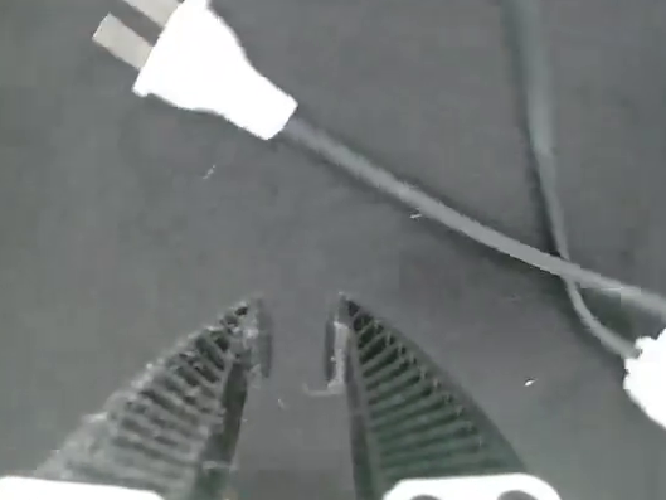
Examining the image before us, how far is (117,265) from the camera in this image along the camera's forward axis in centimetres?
17.8

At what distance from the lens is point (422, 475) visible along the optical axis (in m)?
0.08

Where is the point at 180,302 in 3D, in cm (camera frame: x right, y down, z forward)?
(-4.9, 1.7, 18.2)

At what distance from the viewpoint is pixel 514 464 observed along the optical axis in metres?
0.09

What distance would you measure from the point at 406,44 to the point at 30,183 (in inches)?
4.61

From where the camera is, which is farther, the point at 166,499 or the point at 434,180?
the point at 434,180

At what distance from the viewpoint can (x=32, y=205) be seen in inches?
6.77

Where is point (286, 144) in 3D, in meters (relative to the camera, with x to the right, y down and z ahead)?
(-0.014, -0.031, 0.166)

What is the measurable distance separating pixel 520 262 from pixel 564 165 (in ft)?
0.11

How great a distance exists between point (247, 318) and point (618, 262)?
0.403ft

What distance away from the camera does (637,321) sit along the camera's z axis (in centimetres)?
18.6

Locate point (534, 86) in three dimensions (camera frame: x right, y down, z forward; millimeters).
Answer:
(57, -47, 162)

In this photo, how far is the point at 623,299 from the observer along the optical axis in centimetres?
18.4

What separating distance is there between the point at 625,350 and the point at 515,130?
0.08 metres

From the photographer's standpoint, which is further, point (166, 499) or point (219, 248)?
point (219, 248)

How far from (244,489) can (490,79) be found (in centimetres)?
16.3

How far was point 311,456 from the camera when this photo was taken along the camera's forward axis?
20.4 cm

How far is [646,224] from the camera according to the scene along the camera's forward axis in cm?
17.6

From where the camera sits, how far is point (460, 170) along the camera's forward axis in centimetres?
17.0

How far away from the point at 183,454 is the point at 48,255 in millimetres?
115
